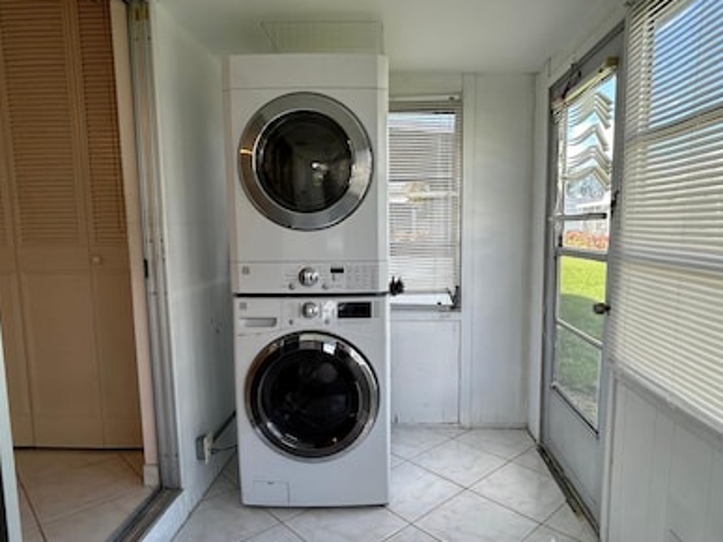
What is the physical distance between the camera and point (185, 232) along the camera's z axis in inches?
83.1

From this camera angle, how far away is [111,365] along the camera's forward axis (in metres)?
2.42

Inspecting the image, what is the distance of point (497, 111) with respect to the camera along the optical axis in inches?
105

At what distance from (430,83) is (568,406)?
198cm

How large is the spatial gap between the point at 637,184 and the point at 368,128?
1.03 meters

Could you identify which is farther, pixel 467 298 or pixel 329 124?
pixel 467 298

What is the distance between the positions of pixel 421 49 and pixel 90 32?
1.60 metres

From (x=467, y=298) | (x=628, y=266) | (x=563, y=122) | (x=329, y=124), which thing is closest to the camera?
(x=628, y=266)

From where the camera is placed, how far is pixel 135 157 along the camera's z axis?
6.26 ft

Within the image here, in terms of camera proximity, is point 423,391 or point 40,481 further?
point 423,391

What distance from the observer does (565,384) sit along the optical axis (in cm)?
229

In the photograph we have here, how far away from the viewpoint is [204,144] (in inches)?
92.5

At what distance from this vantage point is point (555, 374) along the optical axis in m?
2.42

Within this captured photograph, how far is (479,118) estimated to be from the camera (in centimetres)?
268

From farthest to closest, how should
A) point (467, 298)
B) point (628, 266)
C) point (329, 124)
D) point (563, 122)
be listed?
point (467, 298)
point (563, 122)
point (329, 124)
point (628, 266)

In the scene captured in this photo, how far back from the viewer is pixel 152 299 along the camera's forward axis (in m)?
1.94

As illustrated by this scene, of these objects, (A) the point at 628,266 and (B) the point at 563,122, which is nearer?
(A) the point at 628,266

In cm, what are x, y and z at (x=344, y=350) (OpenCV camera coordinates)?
(-6, 35, 196)

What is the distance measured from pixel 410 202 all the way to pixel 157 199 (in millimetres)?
1430

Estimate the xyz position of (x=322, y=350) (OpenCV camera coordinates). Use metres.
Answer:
(-0.16, 0.35, 1.96)

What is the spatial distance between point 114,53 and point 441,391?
240cm

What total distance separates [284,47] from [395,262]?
1315 mm

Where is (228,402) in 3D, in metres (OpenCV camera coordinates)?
(-0.73, 0.75, 2.55)
